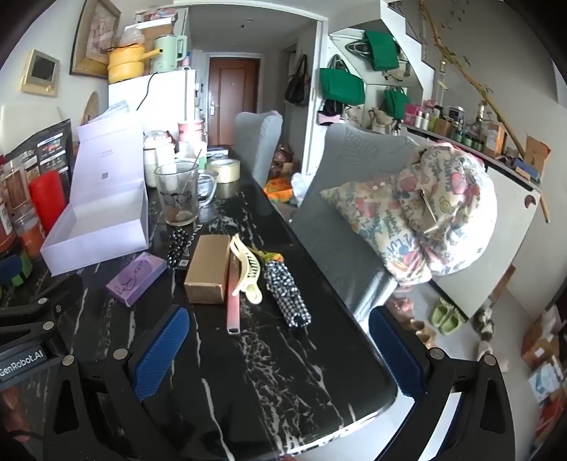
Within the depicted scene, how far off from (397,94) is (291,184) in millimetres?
1608

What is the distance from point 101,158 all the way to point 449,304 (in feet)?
6.153

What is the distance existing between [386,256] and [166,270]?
1.162 feet

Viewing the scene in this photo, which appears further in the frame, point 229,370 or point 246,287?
point 246,287

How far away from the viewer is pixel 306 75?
1778mm

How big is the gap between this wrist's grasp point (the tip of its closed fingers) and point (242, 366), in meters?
0.115

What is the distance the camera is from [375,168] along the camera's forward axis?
464mm

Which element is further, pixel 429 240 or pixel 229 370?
pixel 429 240

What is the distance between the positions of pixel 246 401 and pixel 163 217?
393mm

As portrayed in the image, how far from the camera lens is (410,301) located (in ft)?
3.713

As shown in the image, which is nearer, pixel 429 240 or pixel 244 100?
pixel 429 240

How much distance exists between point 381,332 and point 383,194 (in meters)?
0.333

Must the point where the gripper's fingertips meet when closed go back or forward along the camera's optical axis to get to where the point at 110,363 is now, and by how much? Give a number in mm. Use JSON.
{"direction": "back", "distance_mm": 76}

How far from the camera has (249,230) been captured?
0.402 m

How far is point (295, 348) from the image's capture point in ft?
0.708

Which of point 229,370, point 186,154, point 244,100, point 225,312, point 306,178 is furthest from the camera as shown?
point 244,100

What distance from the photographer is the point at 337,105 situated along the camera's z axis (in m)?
1.712

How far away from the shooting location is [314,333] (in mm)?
233

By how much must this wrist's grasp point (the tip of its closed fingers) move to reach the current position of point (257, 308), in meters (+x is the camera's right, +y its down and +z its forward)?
(-0.026, 0.045, 0.128)

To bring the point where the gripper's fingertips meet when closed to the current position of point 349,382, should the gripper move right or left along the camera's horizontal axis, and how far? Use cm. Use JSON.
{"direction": "right", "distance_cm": 7.1}

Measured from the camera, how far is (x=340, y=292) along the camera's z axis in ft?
1.514

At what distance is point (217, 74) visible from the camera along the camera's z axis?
2.906 metres

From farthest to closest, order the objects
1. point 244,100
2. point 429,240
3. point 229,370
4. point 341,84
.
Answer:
point 244,100 → point 341,84 → point 429,240 → point 229,370

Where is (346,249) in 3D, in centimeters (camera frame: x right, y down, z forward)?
(15.4, 1.7, 48.2)

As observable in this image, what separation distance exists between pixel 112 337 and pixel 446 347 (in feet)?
4.852

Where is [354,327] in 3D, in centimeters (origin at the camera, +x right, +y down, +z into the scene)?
(9.2, 10.4, 24.2)

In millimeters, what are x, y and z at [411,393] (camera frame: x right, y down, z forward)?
(49, 55, 54)
